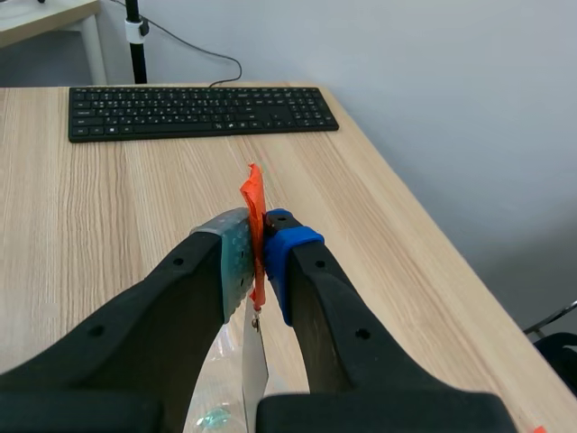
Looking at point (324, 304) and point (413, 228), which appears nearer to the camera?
point (324, 304)

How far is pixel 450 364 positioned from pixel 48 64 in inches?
38.52

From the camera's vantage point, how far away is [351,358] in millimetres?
61

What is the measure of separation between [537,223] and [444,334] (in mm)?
516

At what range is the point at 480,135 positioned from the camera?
674 millimetres

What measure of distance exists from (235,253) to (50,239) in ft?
1.179

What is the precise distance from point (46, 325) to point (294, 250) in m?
0.329

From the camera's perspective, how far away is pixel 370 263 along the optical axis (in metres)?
0.440

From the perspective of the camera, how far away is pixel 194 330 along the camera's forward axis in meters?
0.089

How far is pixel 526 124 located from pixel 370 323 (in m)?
0.717

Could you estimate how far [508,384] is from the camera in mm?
369

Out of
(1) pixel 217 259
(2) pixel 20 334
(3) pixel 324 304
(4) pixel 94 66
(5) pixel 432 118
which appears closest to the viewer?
(3) pixel 324 304

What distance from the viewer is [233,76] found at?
2.537 ft

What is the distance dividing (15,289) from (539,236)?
921 millimetres

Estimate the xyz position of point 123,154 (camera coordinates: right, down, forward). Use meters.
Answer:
(-0.232, -0.082, 0.481)

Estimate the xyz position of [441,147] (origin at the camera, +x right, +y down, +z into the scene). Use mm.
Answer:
(301, -137, 716)

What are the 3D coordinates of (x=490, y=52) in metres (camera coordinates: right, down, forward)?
(0.329, -0.270, 0.581)

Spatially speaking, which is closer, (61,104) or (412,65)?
(61,104)

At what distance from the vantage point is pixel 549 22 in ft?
1.737

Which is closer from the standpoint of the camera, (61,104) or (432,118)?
(61,104)

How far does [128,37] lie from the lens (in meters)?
0.576

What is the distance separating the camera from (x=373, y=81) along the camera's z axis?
2.223ft

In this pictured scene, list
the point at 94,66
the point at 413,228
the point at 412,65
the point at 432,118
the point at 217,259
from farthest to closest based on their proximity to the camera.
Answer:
the point at 94,66 → the point at 432,118 → the point at 412,65 → the point at 413,228 → the point at 217,259
